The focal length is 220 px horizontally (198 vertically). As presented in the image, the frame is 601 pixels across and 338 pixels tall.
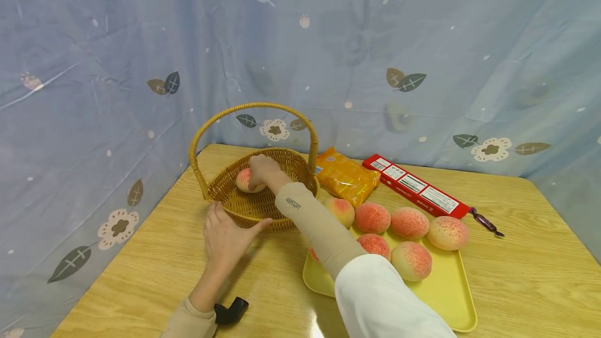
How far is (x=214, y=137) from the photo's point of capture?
73.6 cm

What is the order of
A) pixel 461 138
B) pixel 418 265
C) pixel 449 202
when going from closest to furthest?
pixel 418 265 → pixel 449 202 → pixel 461 138

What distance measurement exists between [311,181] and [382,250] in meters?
0.227

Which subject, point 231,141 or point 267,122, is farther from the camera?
point 231,141

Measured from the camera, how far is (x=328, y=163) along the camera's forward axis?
0.621 m

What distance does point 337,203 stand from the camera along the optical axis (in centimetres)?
47.8

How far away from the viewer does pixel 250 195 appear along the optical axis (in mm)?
592

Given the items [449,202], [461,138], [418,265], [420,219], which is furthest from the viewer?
[461,138]

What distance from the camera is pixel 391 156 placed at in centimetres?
67.6

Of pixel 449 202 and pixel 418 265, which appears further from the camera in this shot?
pixel 449 202

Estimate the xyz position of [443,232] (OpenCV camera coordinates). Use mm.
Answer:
(285, 139, 435)

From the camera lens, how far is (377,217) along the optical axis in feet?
1.481

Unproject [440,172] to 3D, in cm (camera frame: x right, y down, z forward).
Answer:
(42.6, 1.2, 66.3)

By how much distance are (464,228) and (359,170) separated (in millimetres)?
260

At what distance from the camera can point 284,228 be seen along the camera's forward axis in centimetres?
50.8

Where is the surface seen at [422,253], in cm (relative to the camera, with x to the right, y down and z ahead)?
(22.1, 16.7, 39.4)

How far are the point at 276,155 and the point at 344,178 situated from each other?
0.199 m

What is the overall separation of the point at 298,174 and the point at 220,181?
21.1 centimetres

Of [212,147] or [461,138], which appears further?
[212,147]

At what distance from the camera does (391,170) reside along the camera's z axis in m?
0.605

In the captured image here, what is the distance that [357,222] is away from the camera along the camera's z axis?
478 mm

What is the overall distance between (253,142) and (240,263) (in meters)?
0.421

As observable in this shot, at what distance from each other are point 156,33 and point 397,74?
532 mm
